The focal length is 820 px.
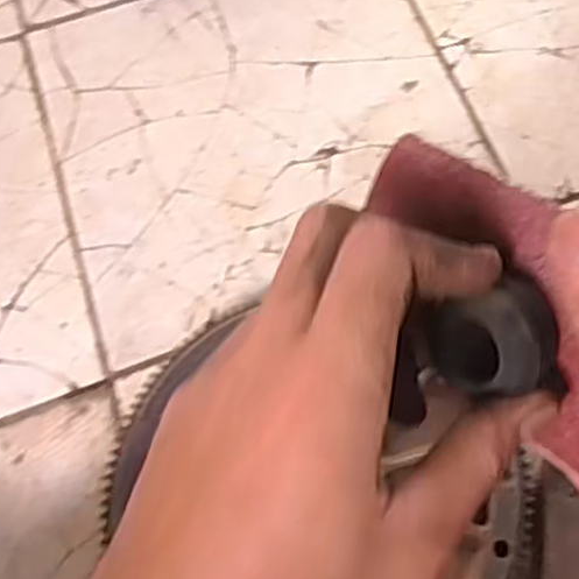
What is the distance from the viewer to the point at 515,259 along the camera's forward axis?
22.7 centimetres

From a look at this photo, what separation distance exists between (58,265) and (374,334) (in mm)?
647

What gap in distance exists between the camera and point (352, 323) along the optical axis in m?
0.19

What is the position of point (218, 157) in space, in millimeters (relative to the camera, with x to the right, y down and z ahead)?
(-69, -131, 813)

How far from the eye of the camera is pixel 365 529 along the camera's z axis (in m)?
0.19

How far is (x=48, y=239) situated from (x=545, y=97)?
0.51 metres

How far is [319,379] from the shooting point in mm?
185

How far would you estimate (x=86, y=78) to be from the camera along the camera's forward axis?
2.831 feet

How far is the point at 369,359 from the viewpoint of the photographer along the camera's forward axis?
186 mm

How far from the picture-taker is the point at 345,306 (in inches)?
7.52

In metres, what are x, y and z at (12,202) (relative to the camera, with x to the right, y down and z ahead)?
(-0.261, -0.087, 0.817)

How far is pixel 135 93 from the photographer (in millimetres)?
853

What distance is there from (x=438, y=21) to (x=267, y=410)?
74.1cm

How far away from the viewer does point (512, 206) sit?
227 mm

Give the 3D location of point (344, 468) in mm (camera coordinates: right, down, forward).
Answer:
(12, 38, 183)
